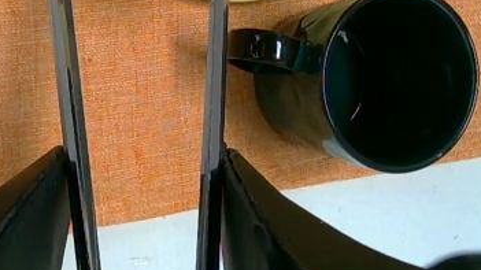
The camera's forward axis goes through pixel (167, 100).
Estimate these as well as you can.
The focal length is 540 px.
(1) With axes x forward, y left, z up, give the vector in cm that goes from the camera to the black mug.
Solution: (33.1, -12.3, 1.3)
